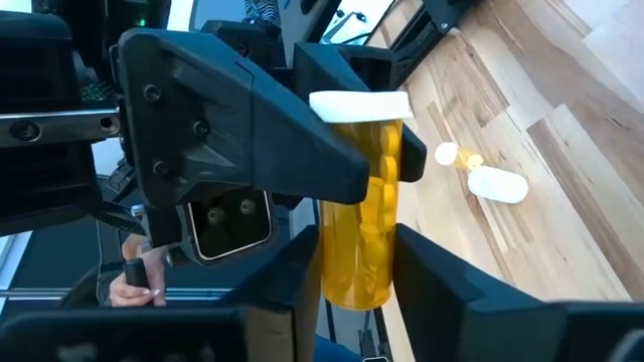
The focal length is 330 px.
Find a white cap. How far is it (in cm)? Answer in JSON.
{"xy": [343, 107], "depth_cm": 8.7}
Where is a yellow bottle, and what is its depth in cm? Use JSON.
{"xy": [363, 115], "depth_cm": 8.6}
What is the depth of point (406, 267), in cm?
8.6
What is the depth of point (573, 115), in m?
0.329
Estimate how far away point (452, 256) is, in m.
0.079
